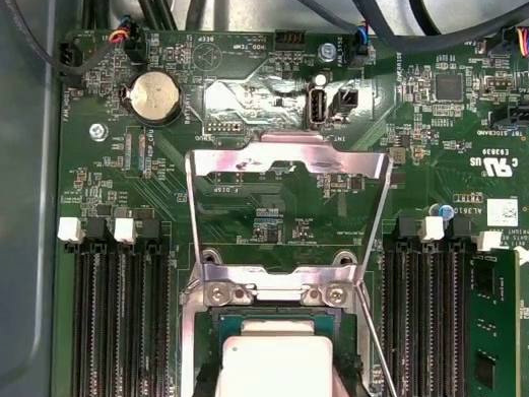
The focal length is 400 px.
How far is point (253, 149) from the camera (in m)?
0.116
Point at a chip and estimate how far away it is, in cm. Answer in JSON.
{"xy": [448, 82], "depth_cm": 17.1}
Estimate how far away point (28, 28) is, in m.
0.136
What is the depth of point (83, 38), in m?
0.170
